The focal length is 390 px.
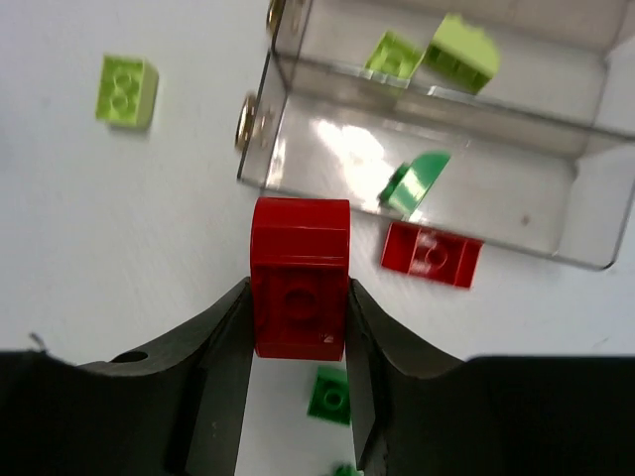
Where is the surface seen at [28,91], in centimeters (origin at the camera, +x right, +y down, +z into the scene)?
(-22.8, -12.0, 30.2)

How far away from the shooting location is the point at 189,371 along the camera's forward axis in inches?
2.69

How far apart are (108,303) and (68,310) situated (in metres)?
0.034

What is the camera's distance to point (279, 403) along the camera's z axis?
0.971ft

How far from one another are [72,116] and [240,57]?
0.140m

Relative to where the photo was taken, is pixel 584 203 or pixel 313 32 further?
pixel 313 32

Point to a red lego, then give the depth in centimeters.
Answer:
(300, 283), 12.7 centimeters

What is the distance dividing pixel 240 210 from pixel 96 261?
121 mm

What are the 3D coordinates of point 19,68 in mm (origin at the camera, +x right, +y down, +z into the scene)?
(-235, -138, 302)

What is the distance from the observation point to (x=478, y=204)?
11.19 inches

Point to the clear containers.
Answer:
(555, 253)

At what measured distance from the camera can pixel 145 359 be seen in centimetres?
7.2

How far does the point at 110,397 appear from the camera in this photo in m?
0.046

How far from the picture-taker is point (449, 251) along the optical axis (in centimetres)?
24.8

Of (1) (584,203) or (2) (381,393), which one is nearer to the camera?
(2) (381,393)

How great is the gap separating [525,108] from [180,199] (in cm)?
26.5

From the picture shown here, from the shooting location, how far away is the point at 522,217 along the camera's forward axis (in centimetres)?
28.3

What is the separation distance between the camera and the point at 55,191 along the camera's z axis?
0.303 m

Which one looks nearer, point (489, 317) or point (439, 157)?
point (439, 157)

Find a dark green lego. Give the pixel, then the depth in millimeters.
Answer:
(418,180), 253 millimeters
